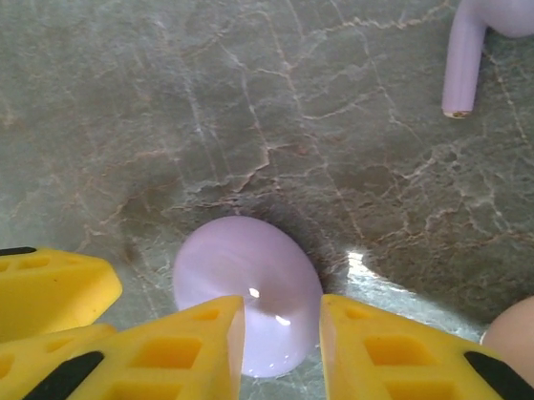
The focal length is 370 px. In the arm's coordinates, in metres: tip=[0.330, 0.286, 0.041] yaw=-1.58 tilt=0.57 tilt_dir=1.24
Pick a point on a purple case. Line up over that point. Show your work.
Purple case: pixel (248, 283)
Where the gripper would land: (291, 301)
Gap right in the image ≈ -0.011 m
Gap up in the image ≈ 0.004 m
Image right, in the arm's axes = (cos(yaw), sin(yaw)) = (cos(-1.58), sin(-1.58)) = (-0.009, -1.000)
Image up, in the arm's axes = (-sin(yaw), cos(yaw)) = (1.000, -0.009)
Move = gap right × image right + gap up × image up = -0.011 × (-0.009, -1.000) + 0.004 × (1.000, -0.009) = (0.004, 0.011) m
New position = tip + move = (0.330, 0.286) + (0.004, 0.011) = (0.334, 0.297) m
Length of the move = √(0.004² + 0.011²) = 0.012 m
Already lined up (within 0.02 m)? 0.012 < 0.02, so yes
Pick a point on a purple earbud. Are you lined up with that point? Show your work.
Purple earbud: pixel (506, 2)
Where the gripper would land: (291, 301)
Gap right in the image ≈ 0.039 m
Gap up in the image ≈ 0.070 m
Image right, in the arm's axes = (cos(yaw), sin(yaw)) = (cos(-1.58), sin(-1.58)) = (-0.009, -1.000)
Image up, in the arm's axes = (-sin(yaw), cos(yaw)) = (1.000, -0.009)
Move = gap right × image right + gap up × image up = 0.039 × (-0.009, -1.000) + 0.070 × (1.000, -0.009) = (0.070, -0.040) m
New position = tip + move = (0.330, 0.286) + (0.070, -0.040) = (0.400, 0.246) m
Length of the move = √(0.070² + (-0.040)²) = 0.081 m
Lined up (within 0.02 m)? 0.081 ≥ 0.02, so no
